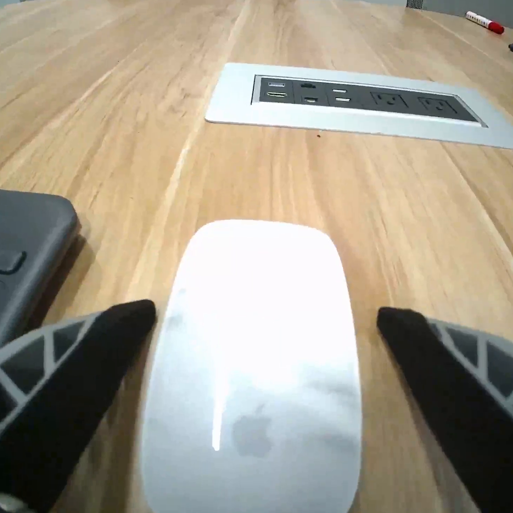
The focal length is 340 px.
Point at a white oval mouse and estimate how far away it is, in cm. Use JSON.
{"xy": [252, 419], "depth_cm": 8.4}
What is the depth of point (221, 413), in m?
0.084
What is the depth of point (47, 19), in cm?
46.8
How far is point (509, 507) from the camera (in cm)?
4.9
